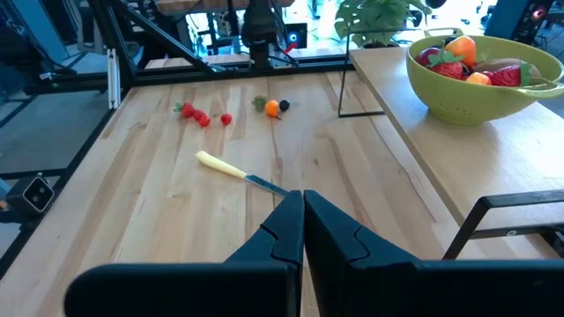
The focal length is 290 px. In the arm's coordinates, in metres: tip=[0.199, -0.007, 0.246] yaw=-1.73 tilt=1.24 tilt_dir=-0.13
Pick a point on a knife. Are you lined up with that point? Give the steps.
Knife: at (210, 161)
Going straight down, the gripper lands: below the picture
Offset right in the picture ≈ -0.158 m
Offset up in the picture ≈ 0.319 m
Picture right, in the arm's axes = (cos(yaw), sin(yaw)) = (cos(-1.73), sin(-1.73)) = (-0.159, -0.987)
Picture up, in the arm's axes = (-sin(yaw), cos(yaw)) = (0.987, -0.159)
Move = offset right · picture right + offset up · picture up = -0.158 · (-0.159, -0.987) + 0.319 · (0.987, -0.159) = (0.340, 0.105) m
Goal = tip + move = (0.199, -0.007) + (0.340, 0.105) = (0.539, 0.098) m
Length of the move = √(0.340² + 0.105²) = 0.356 m
Lined up (within 0.02 m)? 0.356 ≥ 0.02, so no
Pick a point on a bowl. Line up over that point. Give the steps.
Bowl: at (463, 102)
Going straight down, the gripper lands: below the picture
Offset right in the picture ≈ 0.169 m
Offset up in the picture ≈ 0.187 m
Picture right, in the arm's axes = (cos(yaw), sin(yaw)) = (cos(-1.73), sin(-1.73)) = (-0.159, -0.987)
Picture up, in the arm's axes = (-sin(yaw), cos(yaw)) = (0.987, -0.159)
Move = offset right · picture right + offset up · picture up = 0.169 · (-0.159, -0.987) + 0.187 · (0.987, -0.159) = (0.158, -0.197) m
Goal = tip + move = (0.199, -0.007) + (0.158, -0.197) = (0.357, -0.204) m
Length of the move = √(0.158² + (-0.197)²) = 0.253 m
Lined up before the move (within 0.02 m)? 0.253 ≥ 0.02, so no
